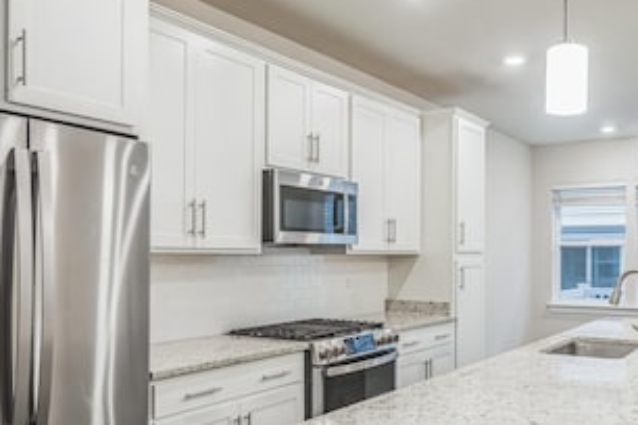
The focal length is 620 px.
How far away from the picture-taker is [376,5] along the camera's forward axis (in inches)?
132

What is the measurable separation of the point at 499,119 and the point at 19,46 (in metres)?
4.50

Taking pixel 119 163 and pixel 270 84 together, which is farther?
pixel 270 84

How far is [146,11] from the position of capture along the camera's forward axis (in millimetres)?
2609

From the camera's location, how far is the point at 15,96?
219cm

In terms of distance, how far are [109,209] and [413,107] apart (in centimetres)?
301

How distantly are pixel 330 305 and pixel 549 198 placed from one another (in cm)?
372

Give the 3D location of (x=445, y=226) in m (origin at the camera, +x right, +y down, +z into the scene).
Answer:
(0.98, 0.11, 4.64)

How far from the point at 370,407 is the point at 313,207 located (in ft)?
6.48

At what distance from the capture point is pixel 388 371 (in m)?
3.63

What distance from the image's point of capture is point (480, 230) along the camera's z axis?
16.3 ft

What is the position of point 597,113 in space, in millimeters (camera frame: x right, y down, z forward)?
(2561, -916, 5378)

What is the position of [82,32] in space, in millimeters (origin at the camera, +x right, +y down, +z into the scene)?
(-792, -616, 2391)

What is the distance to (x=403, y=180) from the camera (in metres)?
4.55

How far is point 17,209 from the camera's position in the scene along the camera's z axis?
2.03m

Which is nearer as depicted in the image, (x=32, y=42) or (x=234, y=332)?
(x=32, y=42)

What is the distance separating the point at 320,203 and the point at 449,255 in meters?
1.36

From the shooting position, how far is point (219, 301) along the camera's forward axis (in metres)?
3.57

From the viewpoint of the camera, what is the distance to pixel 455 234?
4594mm

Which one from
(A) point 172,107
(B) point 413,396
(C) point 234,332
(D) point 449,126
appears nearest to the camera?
(B) point 413,396

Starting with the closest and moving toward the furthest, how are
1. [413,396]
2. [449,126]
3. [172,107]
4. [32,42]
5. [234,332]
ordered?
[413,396], [32,42], [172,107], [234,332], [449,126]

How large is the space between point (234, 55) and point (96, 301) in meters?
1.60
